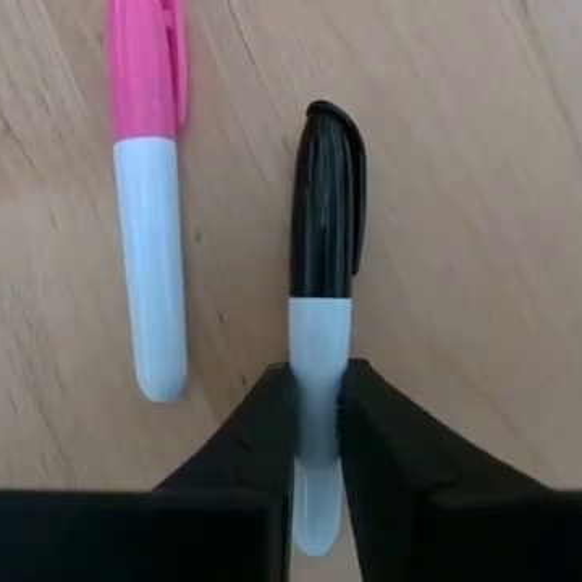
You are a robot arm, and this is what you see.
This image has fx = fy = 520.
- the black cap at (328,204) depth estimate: 8 cm
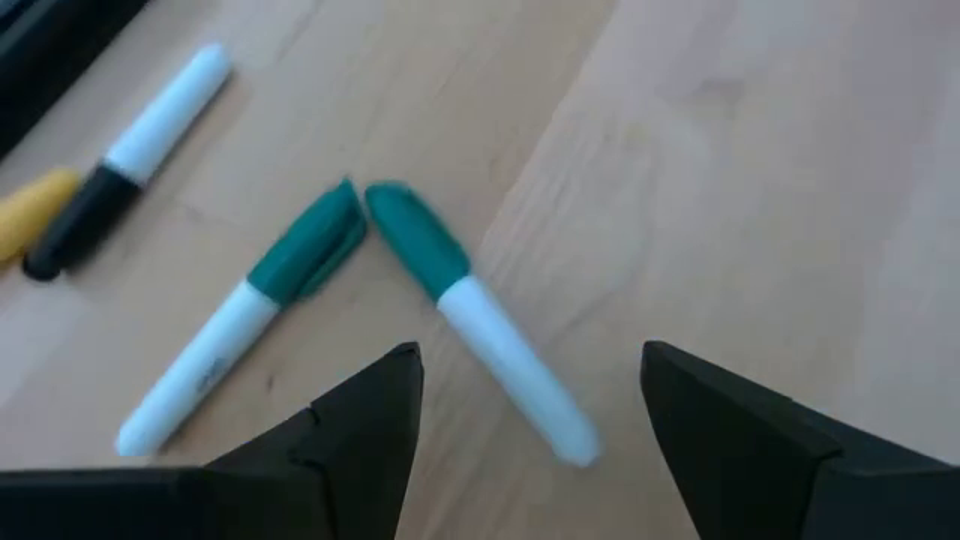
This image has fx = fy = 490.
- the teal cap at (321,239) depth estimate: 13 cm
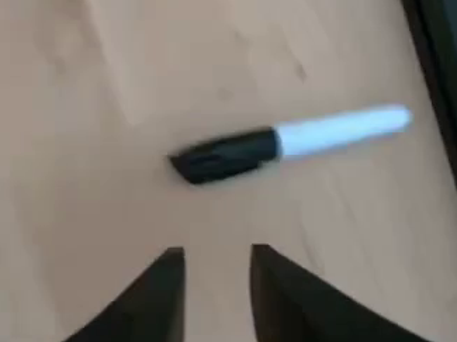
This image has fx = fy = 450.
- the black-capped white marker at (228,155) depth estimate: 15 cm
